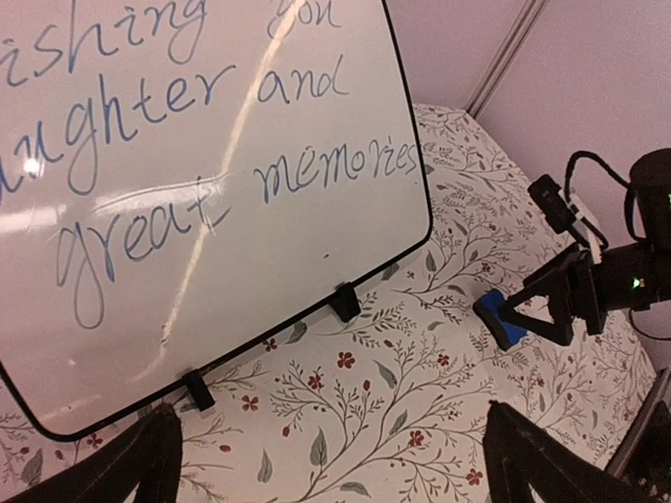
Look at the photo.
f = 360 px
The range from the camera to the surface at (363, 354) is 31 centimeters.
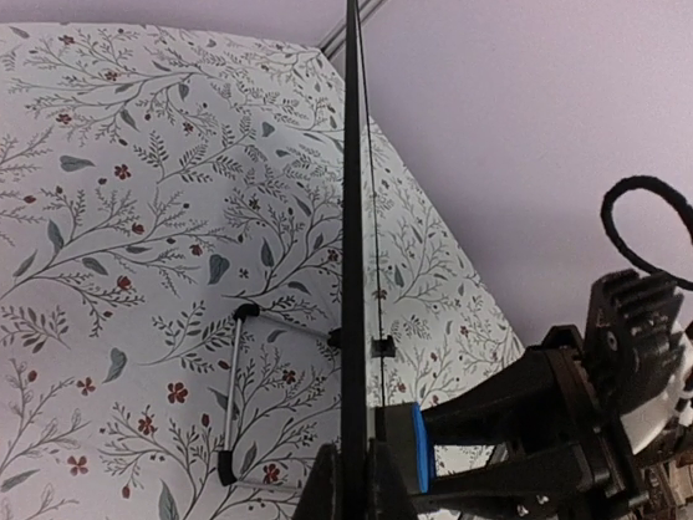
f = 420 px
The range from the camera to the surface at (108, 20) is 42 centimeters.
